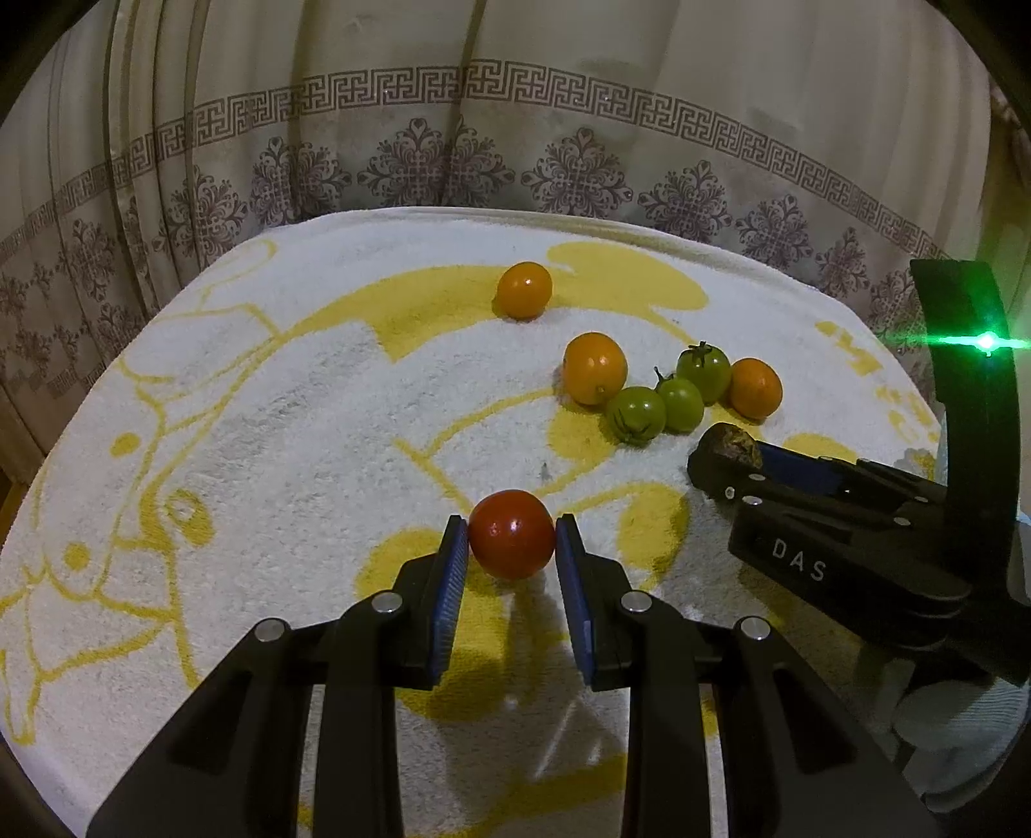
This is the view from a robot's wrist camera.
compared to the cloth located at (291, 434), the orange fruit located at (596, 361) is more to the right in this shot.
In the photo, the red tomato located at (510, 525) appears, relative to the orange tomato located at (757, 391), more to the left.
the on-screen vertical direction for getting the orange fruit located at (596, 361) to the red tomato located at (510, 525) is down
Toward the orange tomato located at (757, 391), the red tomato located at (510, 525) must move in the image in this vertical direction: up.
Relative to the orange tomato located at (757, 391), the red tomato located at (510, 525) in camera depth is closer.
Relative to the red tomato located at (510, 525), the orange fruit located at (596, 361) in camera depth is farther.
